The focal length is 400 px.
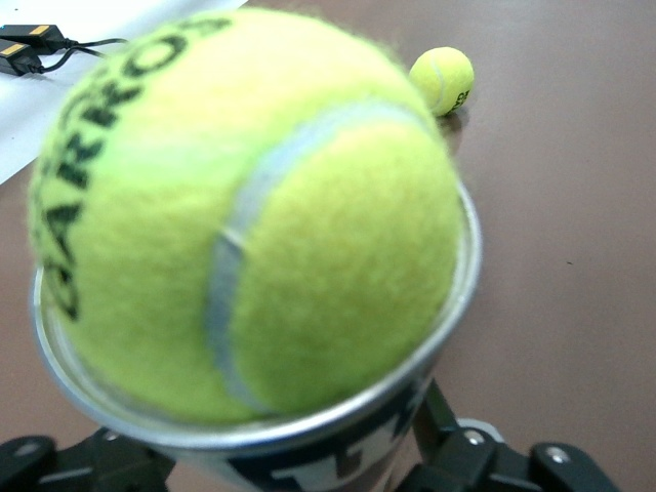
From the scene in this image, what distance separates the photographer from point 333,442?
0.257 ft

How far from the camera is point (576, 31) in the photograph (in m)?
0.521

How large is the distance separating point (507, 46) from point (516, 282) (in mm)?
372

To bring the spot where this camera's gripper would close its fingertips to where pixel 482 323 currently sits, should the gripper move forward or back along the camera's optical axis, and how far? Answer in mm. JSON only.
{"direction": "forward", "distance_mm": 117}

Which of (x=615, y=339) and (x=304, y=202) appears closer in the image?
(x=304, y=202)

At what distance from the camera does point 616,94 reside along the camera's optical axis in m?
0.429

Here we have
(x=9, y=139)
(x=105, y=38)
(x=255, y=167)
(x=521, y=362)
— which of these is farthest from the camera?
(x=105, y=38)

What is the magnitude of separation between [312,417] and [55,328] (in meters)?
0.053

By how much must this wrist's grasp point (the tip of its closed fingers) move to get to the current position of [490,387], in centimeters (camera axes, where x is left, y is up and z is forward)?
(-11.2, -2.6, 8.9)

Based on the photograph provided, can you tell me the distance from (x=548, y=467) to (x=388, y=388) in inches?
2.04

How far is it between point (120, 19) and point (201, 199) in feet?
2.771

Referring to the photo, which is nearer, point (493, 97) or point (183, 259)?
point (183, 259)

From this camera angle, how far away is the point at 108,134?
0.209ft

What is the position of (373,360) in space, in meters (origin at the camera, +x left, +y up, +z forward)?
(-0.008, -0.021, 0.076)

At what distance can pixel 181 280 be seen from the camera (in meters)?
0.065

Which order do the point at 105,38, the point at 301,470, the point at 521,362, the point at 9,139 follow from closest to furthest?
the point at 301,470
the point at 521,362
the point at 9,139
the point at 105,38

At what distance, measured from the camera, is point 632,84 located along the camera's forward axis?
17.24 inches

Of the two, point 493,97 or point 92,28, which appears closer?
point 493,97

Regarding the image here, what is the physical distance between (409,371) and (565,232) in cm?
30.5

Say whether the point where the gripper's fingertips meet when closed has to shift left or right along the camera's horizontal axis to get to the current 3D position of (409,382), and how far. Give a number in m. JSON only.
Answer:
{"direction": "right", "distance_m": 0.026}

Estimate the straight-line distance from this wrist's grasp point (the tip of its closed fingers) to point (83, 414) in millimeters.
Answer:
194

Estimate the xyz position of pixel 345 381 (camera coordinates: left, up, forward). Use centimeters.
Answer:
(-0.3, -2.5, 7.5)

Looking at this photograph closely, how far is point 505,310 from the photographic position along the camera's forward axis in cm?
28.5

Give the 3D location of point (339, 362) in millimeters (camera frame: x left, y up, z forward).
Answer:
(-2, -21, 74)

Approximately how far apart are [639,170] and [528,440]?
27.6 centimetres

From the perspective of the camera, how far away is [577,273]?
0.298 m

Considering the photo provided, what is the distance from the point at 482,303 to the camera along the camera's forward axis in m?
0.290
